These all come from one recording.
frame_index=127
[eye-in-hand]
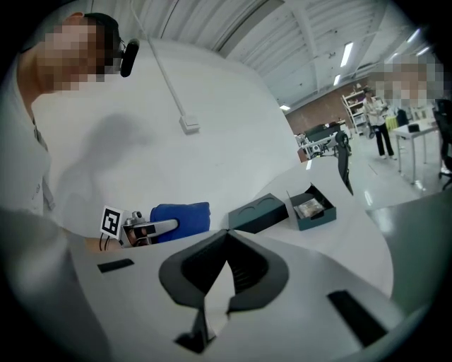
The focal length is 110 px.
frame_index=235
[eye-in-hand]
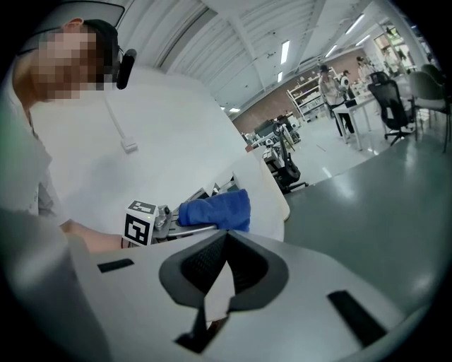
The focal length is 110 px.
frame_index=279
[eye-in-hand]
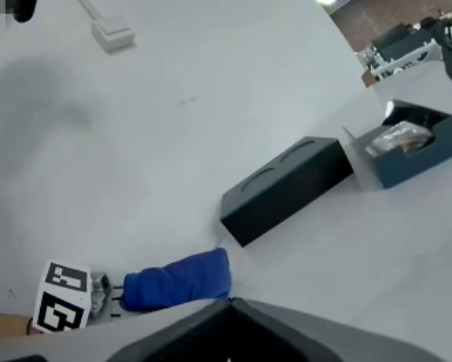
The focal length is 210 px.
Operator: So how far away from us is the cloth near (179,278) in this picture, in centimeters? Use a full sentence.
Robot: The camera is separated from the cloth near (179,278) by 26.4 cm.
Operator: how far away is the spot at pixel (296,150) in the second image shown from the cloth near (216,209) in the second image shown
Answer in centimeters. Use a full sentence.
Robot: In the real scene, the cloth near (216,209) in the second image shown and the spot at pixel (296,150) in the second image shown are separated by 343.1 cm, point to point.
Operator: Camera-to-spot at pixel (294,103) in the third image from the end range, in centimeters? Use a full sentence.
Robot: Along the camera's viewing axis, the spot at pixel (294,103) in the third image from the end is 406.1 cm out.
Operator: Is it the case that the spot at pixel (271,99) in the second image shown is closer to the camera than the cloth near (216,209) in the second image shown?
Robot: No
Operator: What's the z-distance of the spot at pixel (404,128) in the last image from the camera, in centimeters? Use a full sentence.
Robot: The camera is separated from the spot at pixel (404,128) in the last image by 26.1 cm.
